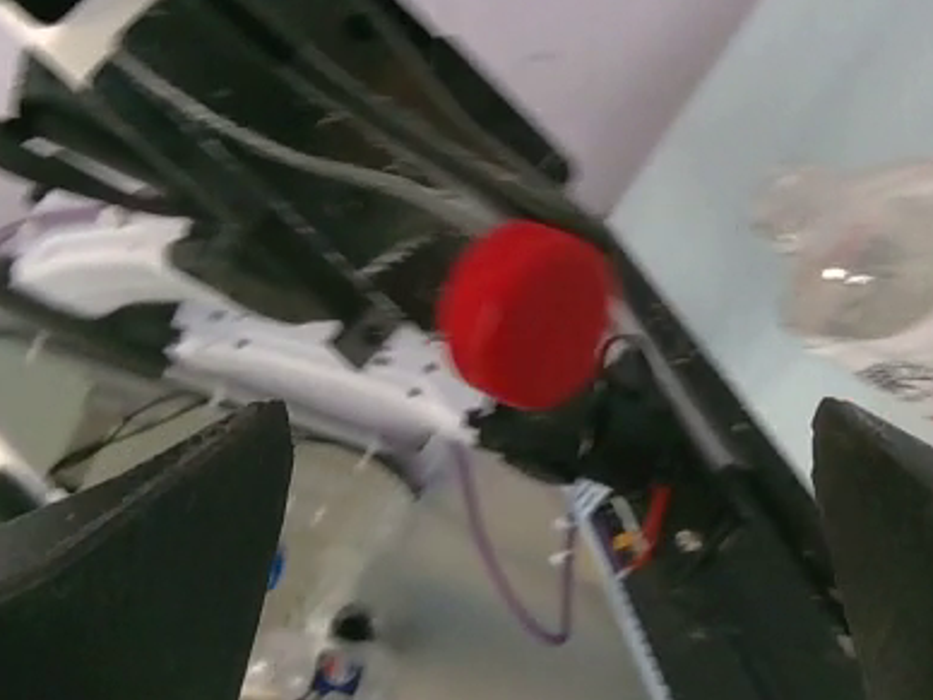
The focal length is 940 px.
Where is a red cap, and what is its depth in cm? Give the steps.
Location: (527, 294)
Opposite edges: (502, 401), (543, 228)
Size in the image = sqrt((543 - 502)^2 + (401 - 228)^2) = 178 px
Real size: about 3.1 cm
Distance = focal length * real size / size in the image = 940 * 3.1 / 178 = 16.4 cm
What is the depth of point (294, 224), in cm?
23.7
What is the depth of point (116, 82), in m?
0.22
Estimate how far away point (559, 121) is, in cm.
84.9
